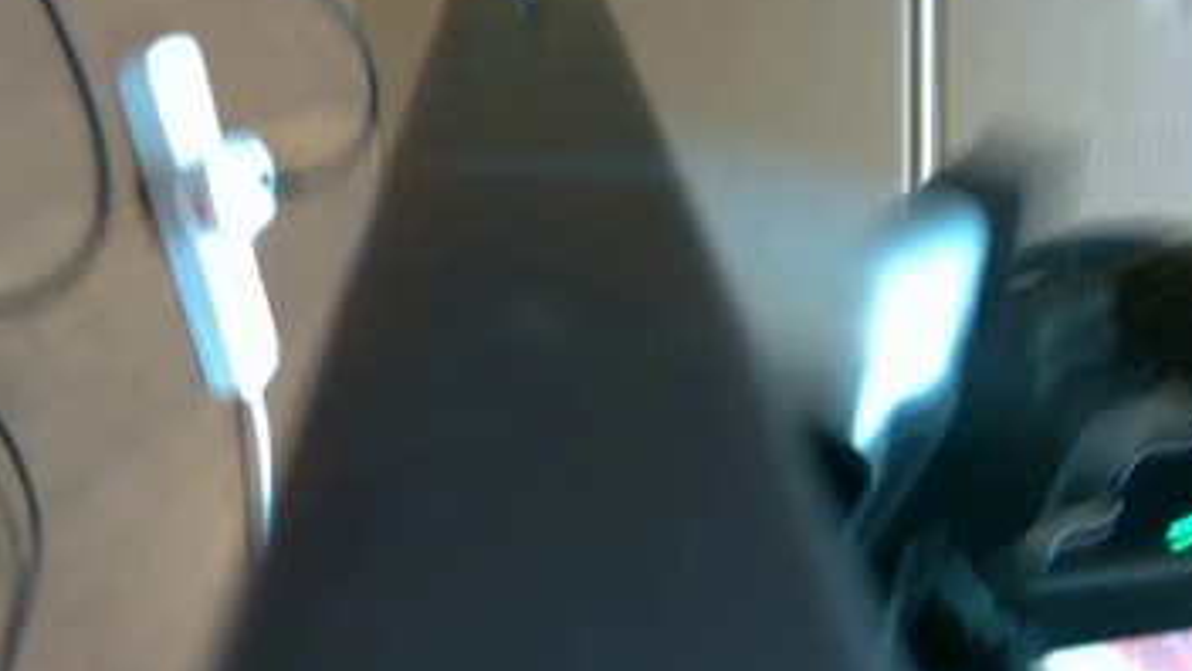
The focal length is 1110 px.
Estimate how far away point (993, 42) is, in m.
0.793
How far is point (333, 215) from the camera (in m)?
0.860
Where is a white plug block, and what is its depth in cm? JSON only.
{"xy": [208, 167], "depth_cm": 59.7}
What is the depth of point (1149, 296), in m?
0.181
